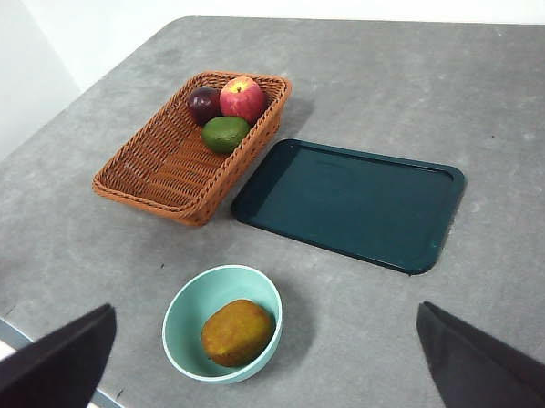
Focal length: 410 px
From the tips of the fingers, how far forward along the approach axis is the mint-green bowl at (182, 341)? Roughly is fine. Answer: Approx. 24 cm
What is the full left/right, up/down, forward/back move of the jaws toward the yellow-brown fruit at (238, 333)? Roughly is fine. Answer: 3 cm left / 18 cm down / 23 cm forward
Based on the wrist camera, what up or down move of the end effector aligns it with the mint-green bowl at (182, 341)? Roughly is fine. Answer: 19 cm down
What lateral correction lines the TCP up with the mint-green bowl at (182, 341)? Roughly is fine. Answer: 8 cm left
